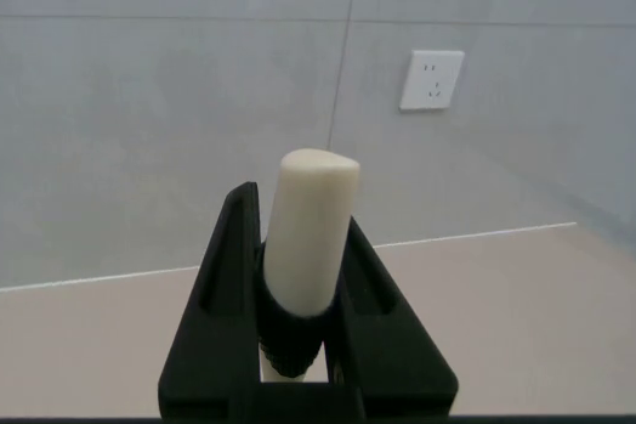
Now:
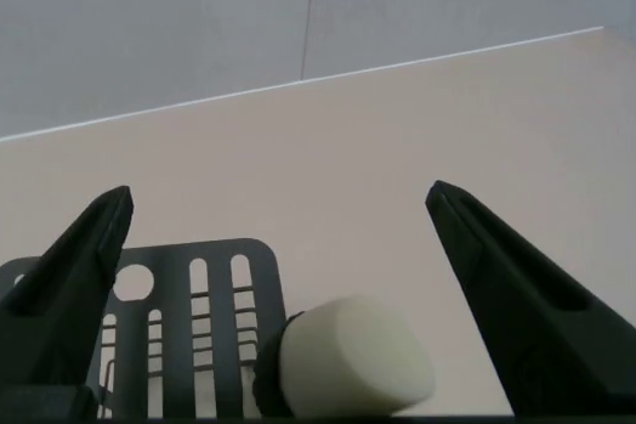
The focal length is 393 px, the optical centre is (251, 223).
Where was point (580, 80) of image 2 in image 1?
[563, 271]
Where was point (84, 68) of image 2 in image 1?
[137, 230]
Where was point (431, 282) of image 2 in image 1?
out of view
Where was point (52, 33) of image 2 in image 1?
[119, 205]
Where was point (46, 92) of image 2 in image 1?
[103, 245]
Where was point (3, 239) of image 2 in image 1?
[42, 374]
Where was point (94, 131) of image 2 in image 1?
[134, 278]
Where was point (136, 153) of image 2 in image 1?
[167, 303]
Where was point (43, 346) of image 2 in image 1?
on the gripper
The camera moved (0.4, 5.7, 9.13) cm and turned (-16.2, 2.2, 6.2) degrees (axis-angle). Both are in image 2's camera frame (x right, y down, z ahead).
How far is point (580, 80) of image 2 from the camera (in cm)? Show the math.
Match in image 1: (563, 271)
Lens distortion: too large to triangulate
Estimated depth ≈ 63.5 cm
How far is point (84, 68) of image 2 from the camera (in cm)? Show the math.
Match in image 1: (137, 230)
Lens distortion: small
With the camera's turn undone = (137, 230) rotated by (16.2, -2.2, -6.2) degrees = (112, 130)
Parallax in y = 130 - 68 = 62 px
Pixels from centre = 130 - 223 = -93 px
Depth = (focal length × move down - pixels from centre × move ahead) / parallax = (393 × 5.7 - (-93) × 9.13) / 62 = (2240.1 - (-849.09)) / 62 = 3089.19 / 62 = 49.8 cm
